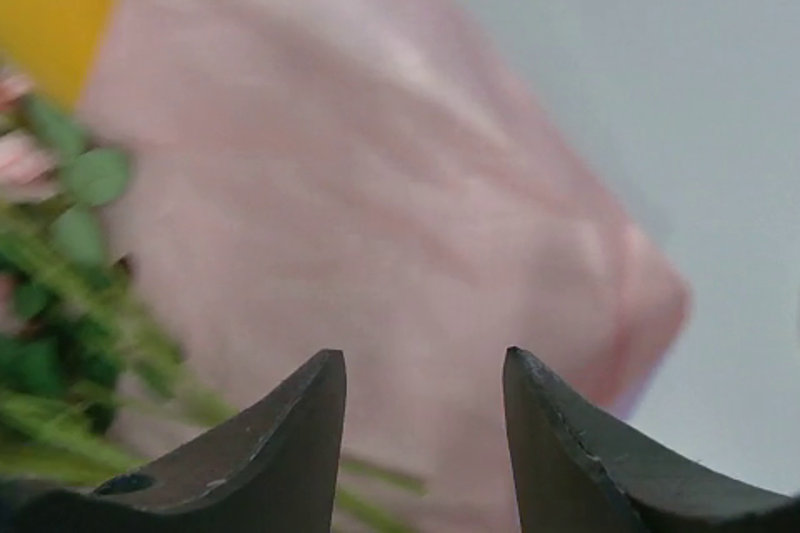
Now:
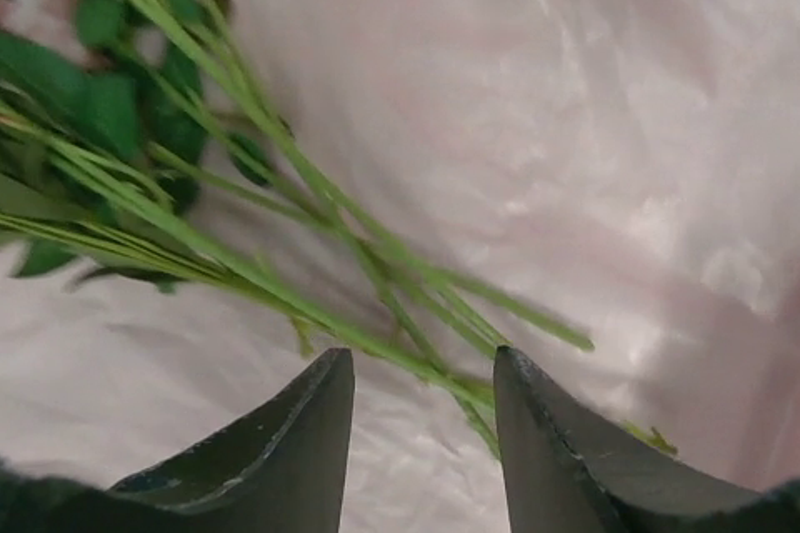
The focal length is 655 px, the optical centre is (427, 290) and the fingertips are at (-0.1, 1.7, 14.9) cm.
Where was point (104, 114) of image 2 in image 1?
[34, 369]
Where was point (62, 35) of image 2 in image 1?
[4, 315]
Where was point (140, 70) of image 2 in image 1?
[61, 330]
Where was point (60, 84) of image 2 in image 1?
[0, 353]
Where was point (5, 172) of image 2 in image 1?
out of view
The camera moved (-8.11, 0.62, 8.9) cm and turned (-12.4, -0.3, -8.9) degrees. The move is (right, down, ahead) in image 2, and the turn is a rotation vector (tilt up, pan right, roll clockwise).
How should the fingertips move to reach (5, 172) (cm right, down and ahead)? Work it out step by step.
Same point in image 1: out of view, so can't triangulate
Depth by eye ≈ 25.6 cm
Right of the camera ≈ -16.7 cm
Down from the camera ≈ -4.7 cm
From the fingertips = (right, down, depth) − fingertips = (-16.7, -4.7, 25.6) − (-0.1, 1.7, 14.9) = (-16.6, -6.4, 10.7) cm
Between the fingers? no
